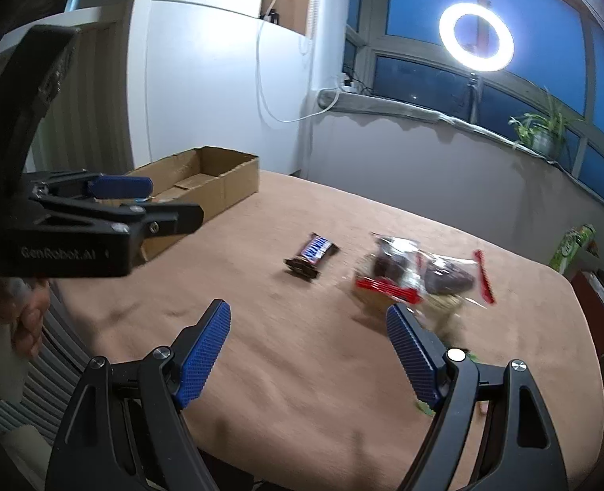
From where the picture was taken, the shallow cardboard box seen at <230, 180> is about 14 inches away.
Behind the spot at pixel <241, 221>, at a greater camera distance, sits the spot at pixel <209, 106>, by 4 inches.
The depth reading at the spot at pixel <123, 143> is 13 inches.
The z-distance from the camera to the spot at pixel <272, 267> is 11 inches.
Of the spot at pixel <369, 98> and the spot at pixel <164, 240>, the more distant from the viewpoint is the spot at pixel <369, 98>.
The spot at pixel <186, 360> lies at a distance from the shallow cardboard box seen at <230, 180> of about 12 inches.
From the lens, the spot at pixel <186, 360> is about 3 inches away.
